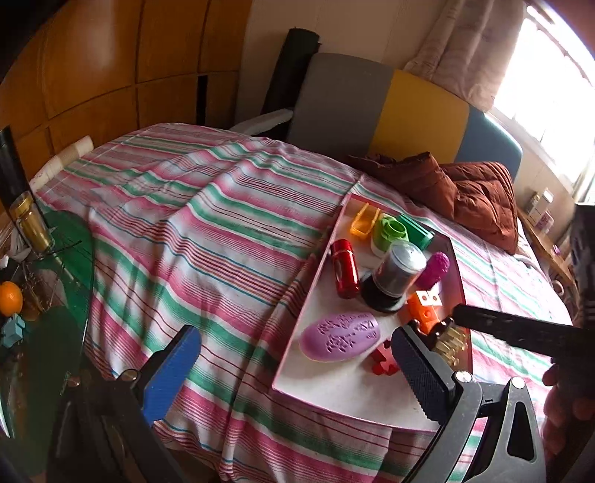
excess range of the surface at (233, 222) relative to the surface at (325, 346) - 0.126 m
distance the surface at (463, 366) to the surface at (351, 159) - 0.496 m
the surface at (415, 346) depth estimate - 0.087 m
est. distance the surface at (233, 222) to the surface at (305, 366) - 0.204 m
